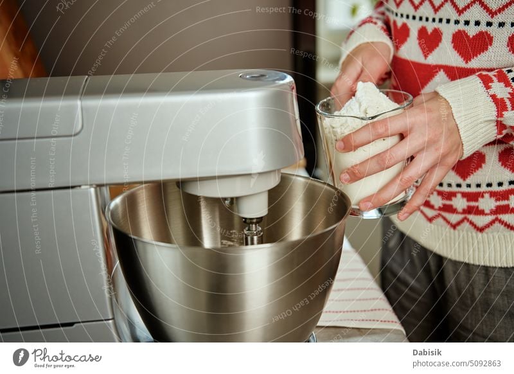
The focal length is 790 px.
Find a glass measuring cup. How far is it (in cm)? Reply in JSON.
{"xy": [361, 152], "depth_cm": 81.2}
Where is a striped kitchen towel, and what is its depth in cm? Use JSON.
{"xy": [357, 297], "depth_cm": 94.5}
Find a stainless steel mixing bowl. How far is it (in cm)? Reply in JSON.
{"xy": [224, 270], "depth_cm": 69.2}
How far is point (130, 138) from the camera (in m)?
0.701
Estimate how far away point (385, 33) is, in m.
1.057
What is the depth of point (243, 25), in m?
1.080
